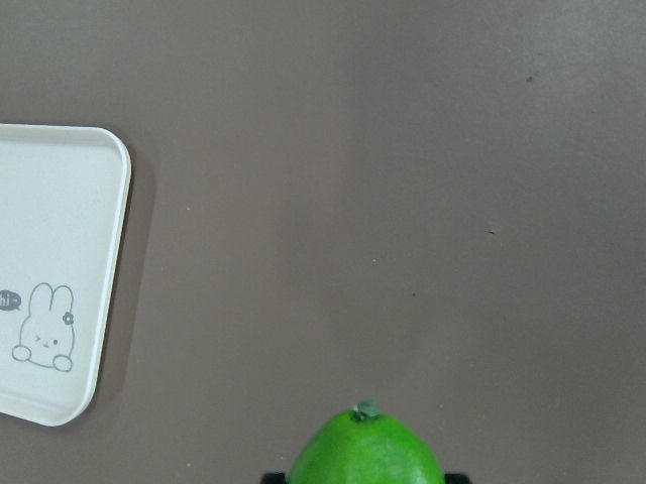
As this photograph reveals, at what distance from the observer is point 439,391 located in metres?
0.274

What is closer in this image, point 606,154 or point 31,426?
point 606,154

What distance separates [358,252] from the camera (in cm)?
29.7

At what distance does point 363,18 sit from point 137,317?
0.262 meters

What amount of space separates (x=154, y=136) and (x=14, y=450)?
0.858 ft

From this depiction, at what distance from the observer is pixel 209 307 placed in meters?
0.322

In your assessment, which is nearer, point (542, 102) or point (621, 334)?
point (621, 334)

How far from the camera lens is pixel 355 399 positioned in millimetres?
287

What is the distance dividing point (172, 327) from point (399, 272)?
16.3 centimetres

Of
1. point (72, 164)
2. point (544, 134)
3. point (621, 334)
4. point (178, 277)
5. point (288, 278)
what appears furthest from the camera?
point (72, 164)

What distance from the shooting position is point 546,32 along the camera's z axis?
11.02 inches

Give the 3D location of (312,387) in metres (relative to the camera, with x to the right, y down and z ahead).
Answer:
(-0.008, 0.093, 0.295)

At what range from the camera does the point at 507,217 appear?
27.5 centimetres

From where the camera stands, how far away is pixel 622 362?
0.250 metres

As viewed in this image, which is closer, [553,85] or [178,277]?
[553,85]

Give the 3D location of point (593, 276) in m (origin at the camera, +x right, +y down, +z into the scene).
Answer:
(0.149, 0.020, 0.259)

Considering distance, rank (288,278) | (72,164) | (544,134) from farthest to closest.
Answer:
(72,164) → (288,278) → (544,134)

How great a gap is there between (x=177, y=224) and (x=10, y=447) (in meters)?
0.217

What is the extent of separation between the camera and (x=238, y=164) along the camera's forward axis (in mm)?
328

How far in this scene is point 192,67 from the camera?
0.349 meters

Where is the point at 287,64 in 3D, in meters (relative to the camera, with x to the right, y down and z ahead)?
(-0.026, -0.124, 0.327)

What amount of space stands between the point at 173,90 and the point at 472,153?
22.3 cm

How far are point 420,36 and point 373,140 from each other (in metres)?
0.073
